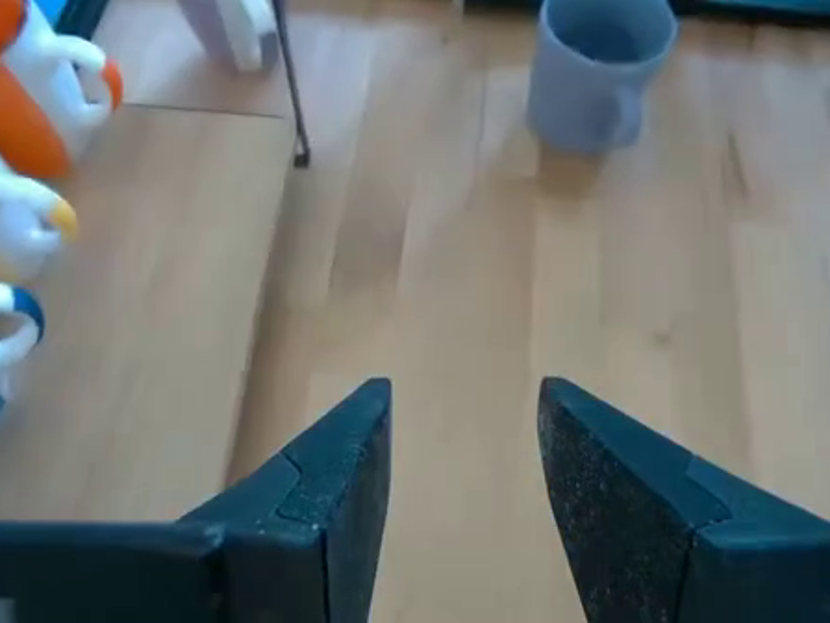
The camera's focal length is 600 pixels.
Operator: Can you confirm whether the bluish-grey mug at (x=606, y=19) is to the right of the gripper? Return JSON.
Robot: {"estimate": true}
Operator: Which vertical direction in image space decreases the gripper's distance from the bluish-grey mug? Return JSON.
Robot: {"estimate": "up"}
